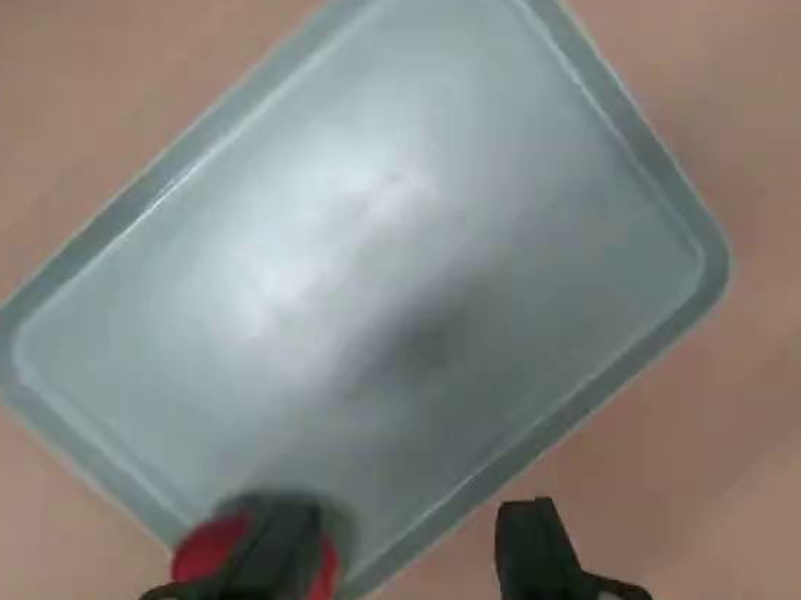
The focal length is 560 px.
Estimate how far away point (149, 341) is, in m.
0.300
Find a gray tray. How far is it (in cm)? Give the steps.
Location: (424, 236)
Endpoints: (119, 501), (613, 76)
Apparent size = √((613 − 119)² + (501 − 76)²) = 652 px
Real size ≈ 36.2 cm
Distance = focal length × real size / apparent size = 560 × 36.2 / 652 = 31.1 cm
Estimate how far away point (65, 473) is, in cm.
31.0
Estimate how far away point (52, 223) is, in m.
0.284
